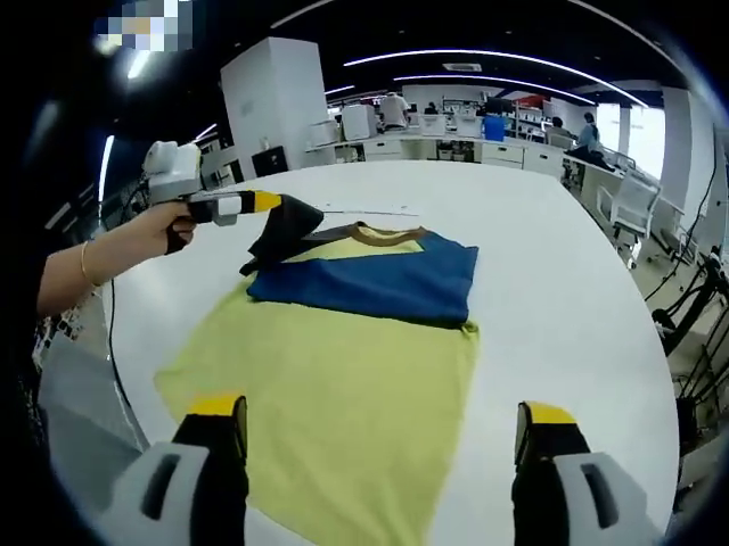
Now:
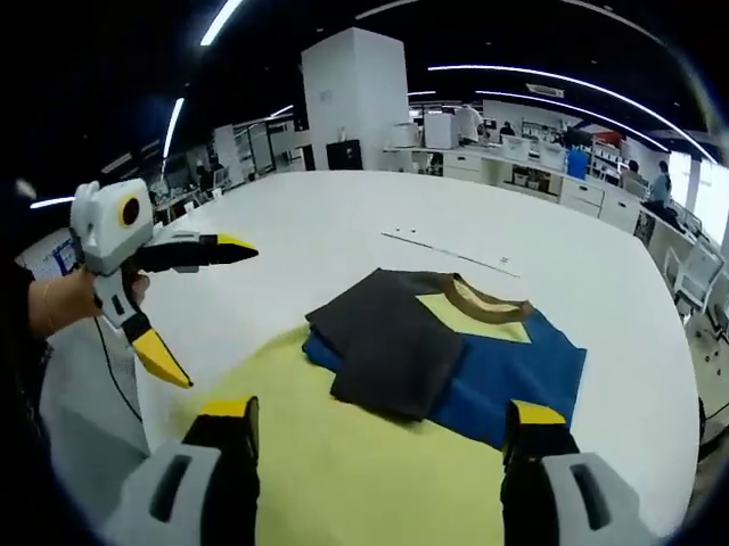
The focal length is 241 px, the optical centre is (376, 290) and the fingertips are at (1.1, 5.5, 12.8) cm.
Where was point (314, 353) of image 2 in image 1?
[257, 292]
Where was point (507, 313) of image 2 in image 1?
[401, 237]
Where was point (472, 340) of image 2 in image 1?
[373, 258]
